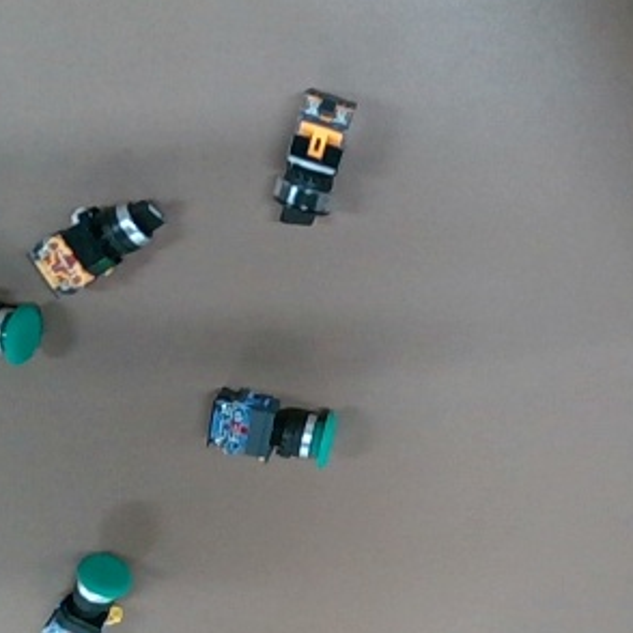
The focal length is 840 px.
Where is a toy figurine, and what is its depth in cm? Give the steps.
Position in the image: (324, 121)
Endpoints: (295, 223), (328, 96)
Apparent size = sqrt((328 - 295)^2 + (223 - 96)^2) = 131 px
True size ≈ 7.5 cm
Depth = focal length * true size / apparent size = 840 * 7.5 / 131 = 48.1 cm
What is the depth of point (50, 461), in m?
0.566
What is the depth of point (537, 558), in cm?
59.6
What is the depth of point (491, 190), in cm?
50.6
